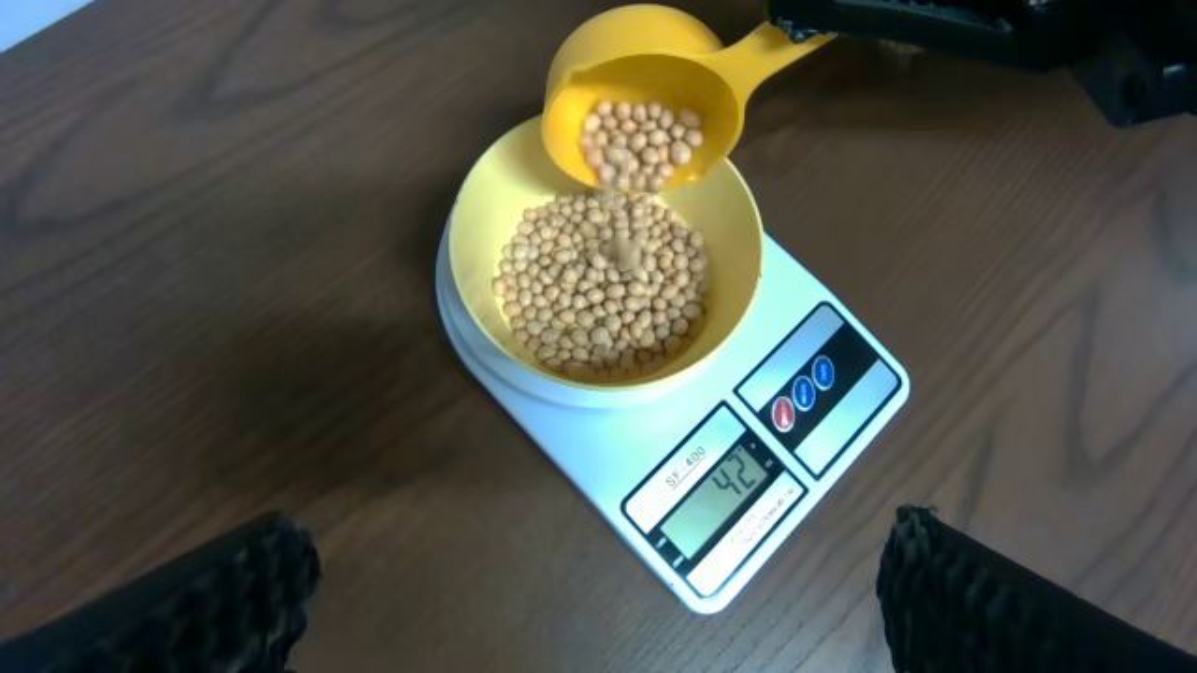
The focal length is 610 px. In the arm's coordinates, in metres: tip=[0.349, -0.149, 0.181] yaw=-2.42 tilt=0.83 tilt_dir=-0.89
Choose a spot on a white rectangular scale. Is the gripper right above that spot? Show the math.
White rectangular scale: at (608, 455)
Going straight down, the gripper lands at: (581, 568)
Error right in the picture ≈ 0.011 m
Error up in the picture ≈ 0.046 m
Picture right, in the arm's axes = (cos(yaw), sin(yaw)) = (cos(-2.42), sin(-2.42)) = (-0.751, -0.661)
Picture up, in the arm's axes = (-sin(yaw), cos(yaw)) = (0.661, -0.751)
Move = error right × picture right + error up × picture up = 0.011 × (-0.751, -0.661) + 0.046 × (0.661, -0.751) = (0.022, -0.042) m
Target = tip + move = (0.349, -0.149) + (0.022, -0.042) = (0.371, -0.191) m
Distance to move = √(0.022² + (-0.042)²) = 0.047 m
Lined up (within 0.02 m)? 0.047 ≥ 0.02, so no
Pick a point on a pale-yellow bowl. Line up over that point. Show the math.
Pale-yellow bowl: at (481, 264)
Going straight down, the gripper lands at: (581, 568)
Error right in the picture ≈ -0.044 m
Error up in the picture ≈ 0.119 m
Picture right, in the arm's axes = (cos(yaw), sin(yaw)) = (cos(-2.42), sin(-2.42)) = (-0.751, -0.661)
Picture up, in the arm's axes = (-sin(yaw), cos(yaw)) = (0.661, -0.751)
Move = error right × picture right + error up × picture up = -0.044 × (-0.751, -0.661) + 0.119 × (0.661, -0.751) = (0.112, -0.060) m
Target = tip + move = (0.349, -0.149) + (0.112, -0.060) = (0.461, -0.209) m
Distance to move = √(0.112² + (-0.060)²) = 0.127 m
Lined up before the move (within 0.02 m)? 0.127 ≥ 0.02, so no
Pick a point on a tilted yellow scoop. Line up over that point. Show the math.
Tilted yellow scoop: at (636, 47)
Going straight down, the gripper lands at: (581, 568)
Error right in the picture ≈ 0.012 m
Error up in the picture ≈ 0.150 m
Picture right, in the arm's axes = (cos(yaw), sin(yaw)) = (cos(-2.42), sin(-2.42)) = (-0.751, -0.661)
Picture up, in the arm's axes = (-sin(yaw), cos(yaw)) = (0.661, -0.751)
Move = error right × picture right + error up × picture up = 0.012 × (-0.751, -0.661) + 0.150 × (0.661, -0.751) = (0.090, -0.121) m
Target = tip + move = (0.349, -0.149) + (0.090, -0.121) = (0.439, -0.270) m
Distance to move = √(0.090² + (-0.121)²) = 0.151 m
Lined up before the move (within 0.02 m)? 0.151 ≥ 0.02, so no
